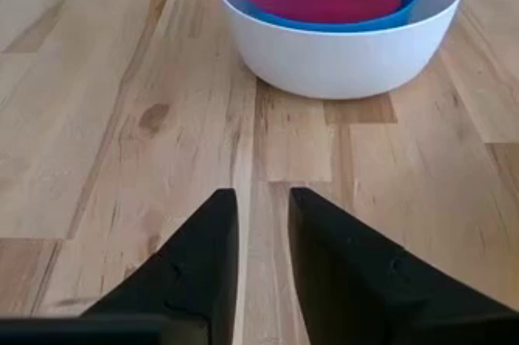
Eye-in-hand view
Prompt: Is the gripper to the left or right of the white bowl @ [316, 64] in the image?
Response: left

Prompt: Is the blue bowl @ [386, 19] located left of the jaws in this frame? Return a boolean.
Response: false

